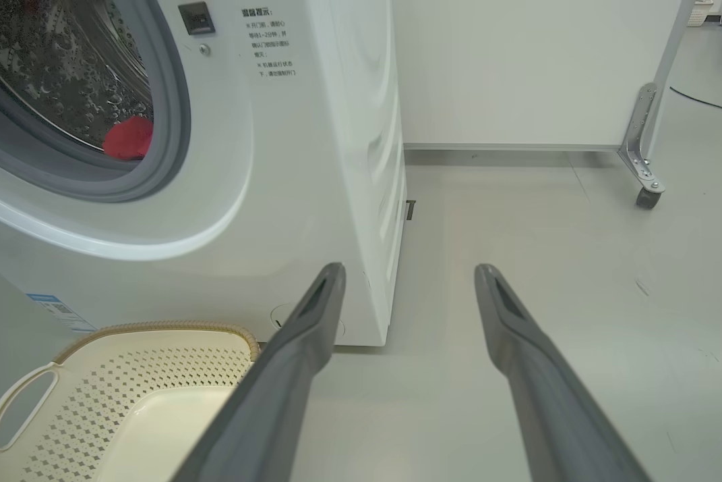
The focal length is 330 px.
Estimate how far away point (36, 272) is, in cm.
44.6
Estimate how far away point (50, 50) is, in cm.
47.0
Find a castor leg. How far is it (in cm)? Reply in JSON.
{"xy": [646, 196], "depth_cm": 72.7}
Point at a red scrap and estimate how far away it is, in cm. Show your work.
Location: (129, 136)
Endpoints: (122, 159), (133, 116)
Span in pixels = √((133 - 122)² + (159 - 116)²) = 44 px
Actual span ≈ 5.4 cm
Distance = focal length · actual span / span in pixels = 330 · 5.4 / 44 = 40.5 cm
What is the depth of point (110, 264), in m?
0.416
